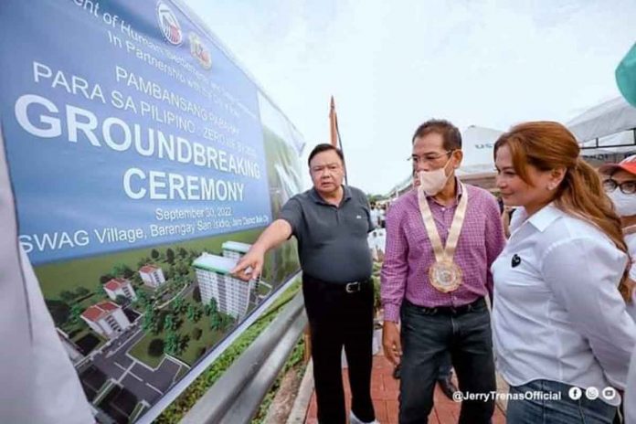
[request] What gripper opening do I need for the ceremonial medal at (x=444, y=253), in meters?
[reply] 0.09 m
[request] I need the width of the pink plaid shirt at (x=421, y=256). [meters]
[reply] 0.52 m
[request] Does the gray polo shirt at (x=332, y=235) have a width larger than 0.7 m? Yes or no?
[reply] no
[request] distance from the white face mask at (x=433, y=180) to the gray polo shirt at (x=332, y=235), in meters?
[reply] 0.55 m
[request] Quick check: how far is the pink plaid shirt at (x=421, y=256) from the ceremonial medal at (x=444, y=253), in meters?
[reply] 0.08 m
